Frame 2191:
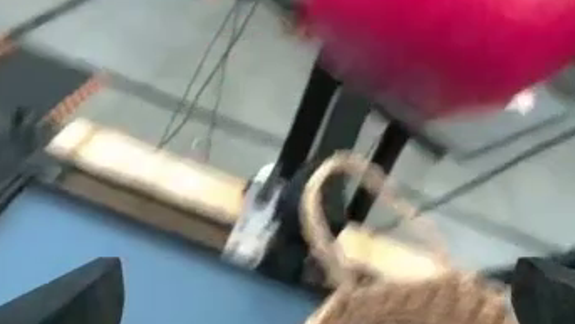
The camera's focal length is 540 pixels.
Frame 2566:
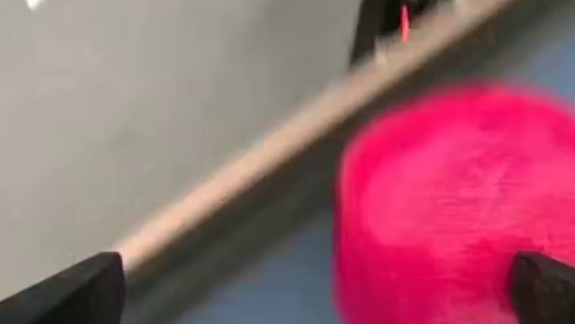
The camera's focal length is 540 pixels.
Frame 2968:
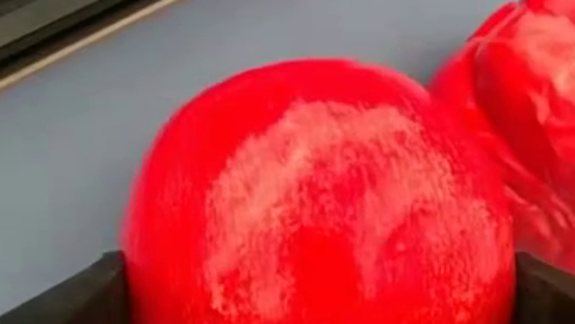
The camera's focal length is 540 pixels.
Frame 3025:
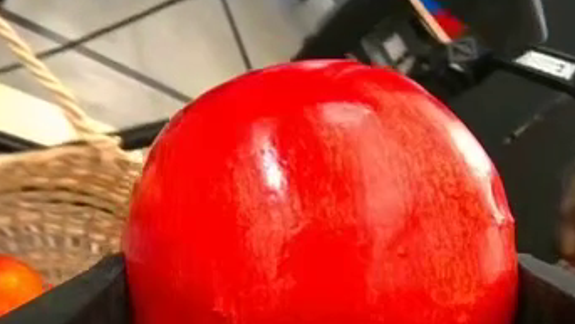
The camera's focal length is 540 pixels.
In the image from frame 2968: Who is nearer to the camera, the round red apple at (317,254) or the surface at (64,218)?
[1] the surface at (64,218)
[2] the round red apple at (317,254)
2
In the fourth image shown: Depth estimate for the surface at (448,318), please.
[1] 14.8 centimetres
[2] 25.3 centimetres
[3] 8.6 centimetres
3
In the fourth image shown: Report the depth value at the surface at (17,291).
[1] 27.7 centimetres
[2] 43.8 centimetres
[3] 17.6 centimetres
2
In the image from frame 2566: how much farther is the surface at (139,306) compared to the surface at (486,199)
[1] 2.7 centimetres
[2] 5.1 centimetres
2
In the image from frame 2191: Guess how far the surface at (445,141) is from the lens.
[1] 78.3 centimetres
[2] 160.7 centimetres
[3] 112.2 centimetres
3
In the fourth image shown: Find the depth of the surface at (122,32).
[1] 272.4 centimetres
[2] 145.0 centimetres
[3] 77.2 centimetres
1
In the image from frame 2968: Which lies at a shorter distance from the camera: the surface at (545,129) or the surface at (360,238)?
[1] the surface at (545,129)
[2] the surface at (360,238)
2
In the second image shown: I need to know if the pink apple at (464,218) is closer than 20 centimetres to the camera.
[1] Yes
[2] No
1
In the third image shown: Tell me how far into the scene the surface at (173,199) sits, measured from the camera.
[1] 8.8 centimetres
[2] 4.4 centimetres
1
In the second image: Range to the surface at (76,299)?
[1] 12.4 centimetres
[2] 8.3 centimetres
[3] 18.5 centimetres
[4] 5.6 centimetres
2
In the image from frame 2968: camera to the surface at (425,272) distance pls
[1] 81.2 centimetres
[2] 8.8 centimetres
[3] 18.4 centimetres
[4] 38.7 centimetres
2
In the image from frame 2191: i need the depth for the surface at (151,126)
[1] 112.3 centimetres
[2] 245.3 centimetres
2
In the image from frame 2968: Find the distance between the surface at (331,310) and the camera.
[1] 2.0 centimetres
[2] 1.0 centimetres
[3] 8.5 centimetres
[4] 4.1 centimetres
3
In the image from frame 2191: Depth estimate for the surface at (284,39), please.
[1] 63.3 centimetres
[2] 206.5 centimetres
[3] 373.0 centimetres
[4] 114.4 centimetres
3
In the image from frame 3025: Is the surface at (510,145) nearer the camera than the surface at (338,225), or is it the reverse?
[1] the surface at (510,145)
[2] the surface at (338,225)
2
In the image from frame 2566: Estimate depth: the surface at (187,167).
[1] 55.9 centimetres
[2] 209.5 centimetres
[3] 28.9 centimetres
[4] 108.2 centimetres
4
